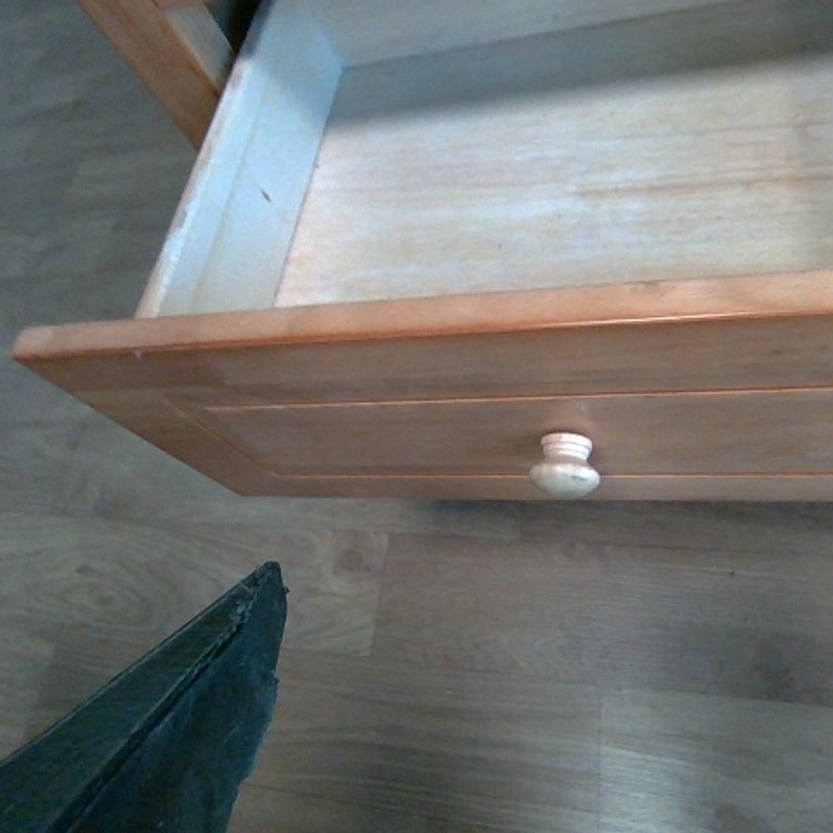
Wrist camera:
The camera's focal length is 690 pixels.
The TCP must translate sideways to align with the round pale knob, by 0.014 m to the right.
The left/right gap between the gripper fingers and the drawer seen at (722, 242) measures 0.094 m to the right.
